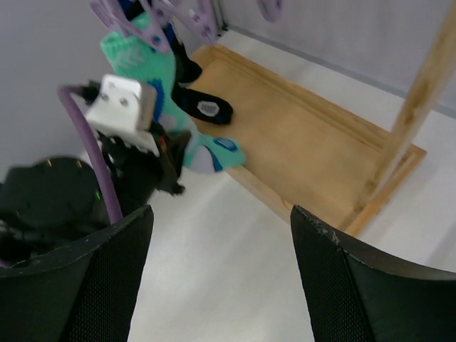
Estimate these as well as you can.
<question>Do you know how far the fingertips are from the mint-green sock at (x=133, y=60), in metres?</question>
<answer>0.204</answer>
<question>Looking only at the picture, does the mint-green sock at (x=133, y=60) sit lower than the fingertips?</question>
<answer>no</answer>
